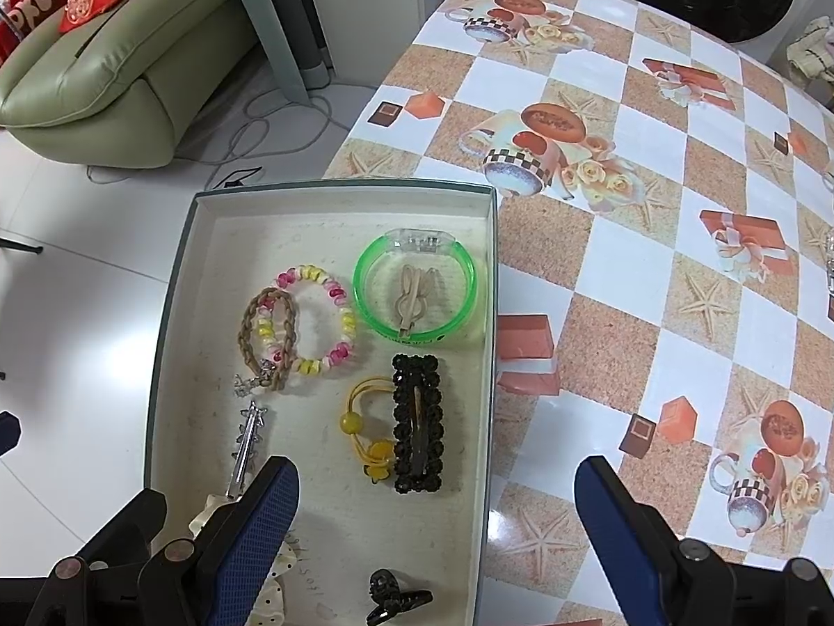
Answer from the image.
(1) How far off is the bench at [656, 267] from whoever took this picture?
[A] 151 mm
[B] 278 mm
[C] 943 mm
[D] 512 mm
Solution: [B] 278 mm
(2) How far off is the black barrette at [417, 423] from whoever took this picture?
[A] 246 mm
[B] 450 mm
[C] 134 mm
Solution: [A] 246 mm
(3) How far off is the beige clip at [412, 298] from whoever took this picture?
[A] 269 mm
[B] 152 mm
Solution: [A] 269 mm
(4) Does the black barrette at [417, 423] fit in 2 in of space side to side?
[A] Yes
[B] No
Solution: [A] Yes
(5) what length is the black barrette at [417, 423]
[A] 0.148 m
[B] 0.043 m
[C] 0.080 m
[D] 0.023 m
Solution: [C] 0.080 m
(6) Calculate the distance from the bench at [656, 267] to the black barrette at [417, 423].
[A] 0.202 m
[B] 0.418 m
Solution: [A] 0.202 m
